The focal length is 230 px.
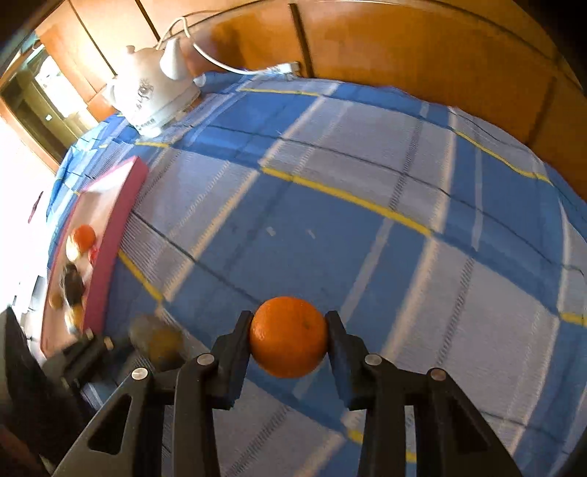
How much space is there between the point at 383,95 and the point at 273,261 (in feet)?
0.877

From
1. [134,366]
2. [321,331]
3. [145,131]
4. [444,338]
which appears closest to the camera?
[321,331]

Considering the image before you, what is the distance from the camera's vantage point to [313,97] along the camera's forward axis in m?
0.251

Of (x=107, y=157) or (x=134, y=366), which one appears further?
(x=107, y=157)

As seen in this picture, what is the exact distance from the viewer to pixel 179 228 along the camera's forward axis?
20.4 cm

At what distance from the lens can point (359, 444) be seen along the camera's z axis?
104 millimetres

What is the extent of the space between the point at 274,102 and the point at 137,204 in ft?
0.759

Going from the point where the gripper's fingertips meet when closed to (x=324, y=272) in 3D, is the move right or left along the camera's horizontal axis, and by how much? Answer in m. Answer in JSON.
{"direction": "right", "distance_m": 0.024}

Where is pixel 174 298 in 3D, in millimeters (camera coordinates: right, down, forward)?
(-98, 36, 175)

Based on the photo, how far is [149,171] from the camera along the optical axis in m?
0.262

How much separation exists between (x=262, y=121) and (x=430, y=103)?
9.08 inches

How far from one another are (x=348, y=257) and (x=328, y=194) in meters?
0.060

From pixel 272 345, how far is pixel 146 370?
5.4 cm

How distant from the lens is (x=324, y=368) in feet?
0.436

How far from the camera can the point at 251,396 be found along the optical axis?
132 millimetres

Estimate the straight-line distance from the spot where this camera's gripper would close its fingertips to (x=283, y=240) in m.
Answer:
0.068

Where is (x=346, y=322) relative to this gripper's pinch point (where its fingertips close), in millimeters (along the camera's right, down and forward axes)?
(37, 7, 13)

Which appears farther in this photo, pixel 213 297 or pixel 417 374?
pixel 213 297

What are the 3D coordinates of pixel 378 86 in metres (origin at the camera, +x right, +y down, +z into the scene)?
(0.138, -0.263, 0.254)

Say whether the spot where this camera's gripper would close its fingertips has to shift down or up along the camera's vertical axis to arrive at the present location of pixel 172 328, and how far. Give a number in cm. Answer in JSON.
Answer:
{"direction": "down", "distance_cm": 1.9}

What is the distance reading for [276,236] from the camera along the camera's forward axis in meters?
0.179

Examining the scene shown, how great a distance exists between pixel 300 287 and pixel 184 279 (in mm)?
100

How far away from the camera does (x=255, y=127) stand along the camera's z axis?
0.243 m

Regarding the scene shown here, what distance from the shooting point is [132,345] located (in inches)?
5.42

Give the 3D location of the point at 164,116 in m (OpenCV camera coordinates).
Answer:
(-0.218, -0.245, 0.295)

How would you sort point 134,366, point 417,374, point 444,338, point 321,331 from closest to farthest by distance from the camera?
point 417,374 → point 321,331 → point 444,338 → point 134,366

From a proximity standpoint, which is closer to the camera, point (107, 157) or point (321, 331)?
point (321, 331)
